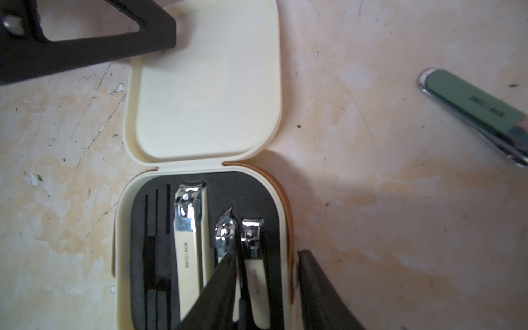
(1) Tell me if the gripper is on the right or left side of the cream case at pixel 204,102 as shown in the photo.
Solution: Right.
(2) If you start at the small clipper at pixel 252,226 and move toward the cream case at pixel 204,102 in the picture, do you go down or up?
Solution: Up.
